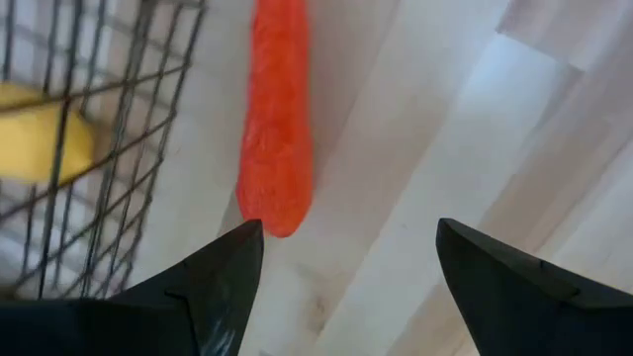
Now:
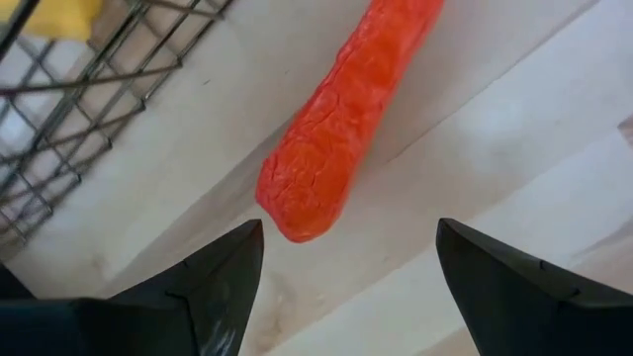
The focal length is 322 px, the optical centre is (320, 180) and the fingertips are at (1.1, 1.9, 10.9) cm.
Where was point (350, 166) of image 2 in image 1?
[293, 165]
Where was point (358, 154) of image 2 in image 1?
[295, 155]
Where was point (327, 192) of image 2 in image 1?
[287, 193]
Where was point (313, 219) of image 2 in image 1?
[285, 217]
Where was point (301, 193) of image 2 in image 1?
[269, 201]
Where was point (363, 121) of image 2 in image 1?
[288, 130]
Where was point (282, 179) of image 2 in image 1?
[253, 197]
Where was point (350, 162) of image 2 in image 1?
[292, 163]
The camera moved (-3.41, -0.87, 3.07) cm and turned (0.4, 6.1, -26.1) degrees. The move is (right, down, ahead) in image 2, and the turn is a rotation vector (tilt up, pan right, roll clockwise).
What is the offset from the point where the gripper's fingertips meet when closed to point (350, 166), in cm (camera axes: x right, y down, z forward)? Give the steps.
In image 1: (293, 165)
Lens distortion: small
Corrected for the turn = (293, 165) rotated by (-0.4, -6.1, 26.1) degrees = (268, 149)
Shift in x = 268 - 350 = -82 px
Pixels from centre = 268 - 320 = -52 px
Depth = (focal length * move right - pixels from centre * move ahead) / shift = (322 * (-3.41) - (-52) * 3.07) / (-82) = (-1098.02 - (-159.64)) / (-82) = -938.38 / (-82) = 11.4 cm
Right of the camera = (x - centre x) * depth / focal length = (350 - 320) * 11.4 / 322 = 1.1 cm
Down from the camera = (y - centre y) * depth / focal length = (166 - 180) * 11.4 / 322 = -0.5 cm
From the fingertips = (right, down, depth) - fingertips = (1.1, -0.5, 11.4) - (1.1, 1.9, 10.9) = (0.0, -2.4, 0.5) cm
Is that point where the fingertips would close? no
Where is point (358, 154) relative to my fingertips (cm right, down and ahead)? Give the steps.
In image 1: (295, 155)
Lens distortion: small
Corrected for the turn = (295, 155) rotated by (-0.4, -6.1, 26.1) degrees = (275, 141)
Shift in x = 275 - 358 = -83 px
Pixels from centre = 275 - 320 = -45 px
Depth = (focal length * move right - pixels from centre * move ahead) / shift = (322 * (-3.41) - (-45) * 3.07) / (-83) = (-1098.02 - (-138.15)) / (-83) = -959.87 / (-83) = 11.6 cm
Right of the camera = (x - centre x) * depth / focal length = (358 - 320) * 11.6 / 322 = 1.4 cm
Down from the camera = (y - centre y) * depth / focal length = (154 - 180) * 11.6 / 322 = -0.9 cm
From the fingertips = (right, down, depth) - fingertips = (1.4, -0.9, 11.6) - (1.1, 1.9, 10.9) = (0.3, -2.8, 0.7) cm
Is that point where the fingertips would close? no
